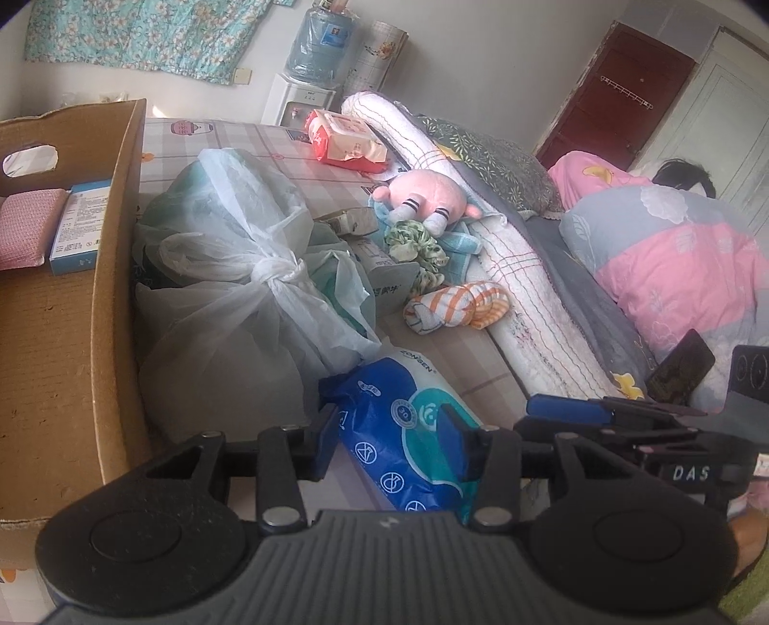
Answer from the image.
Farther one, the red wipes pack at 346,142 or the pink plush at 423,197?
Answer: The red wipes pack
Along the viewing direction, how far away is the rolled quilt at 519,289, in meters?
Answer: 0.406 m
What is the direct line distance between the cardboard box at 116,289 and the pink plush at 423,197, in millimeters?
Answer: 356 mm
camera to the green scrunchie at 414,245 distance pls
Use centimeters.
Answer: 36.5 cm
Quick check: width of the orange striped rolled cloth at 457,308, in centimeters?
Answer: 4.2 cm
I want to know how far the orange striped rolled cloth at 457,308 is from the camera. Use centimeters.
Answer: 34.9 cm
